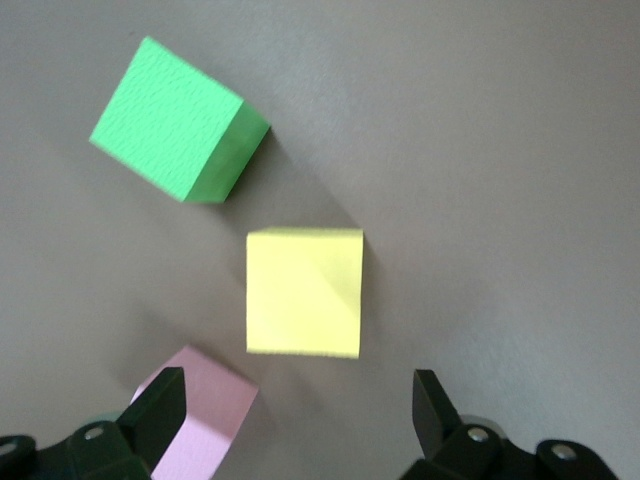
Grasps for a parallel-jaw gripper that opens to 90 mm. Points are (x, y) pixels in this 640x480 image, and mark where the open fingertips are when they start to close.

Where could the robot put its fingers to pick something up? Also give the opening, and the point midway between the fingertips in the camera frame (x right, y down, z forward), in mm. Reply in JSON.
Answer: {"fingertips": [[152, 185], [224, 70]], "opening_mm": 79, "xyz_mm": [-79, -67, 224]}

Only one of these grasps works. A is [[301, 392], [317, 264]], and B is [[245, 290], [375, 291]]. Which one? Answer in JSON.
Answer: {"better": "B", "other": "finger_hits_object"}

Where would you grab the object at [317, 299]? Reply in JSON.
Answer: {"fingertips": [[243, 280], [378, 286]]}

